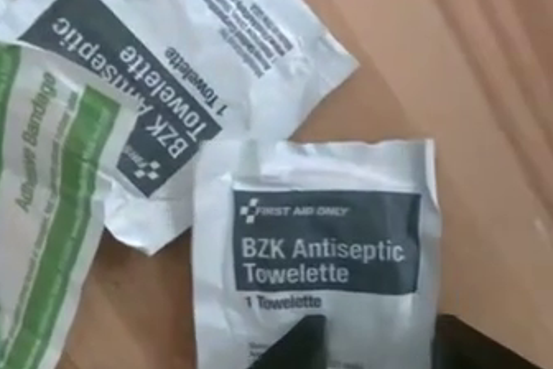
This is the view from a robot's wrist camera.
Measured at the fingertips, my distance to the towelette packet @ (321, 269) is 2 centimetres.
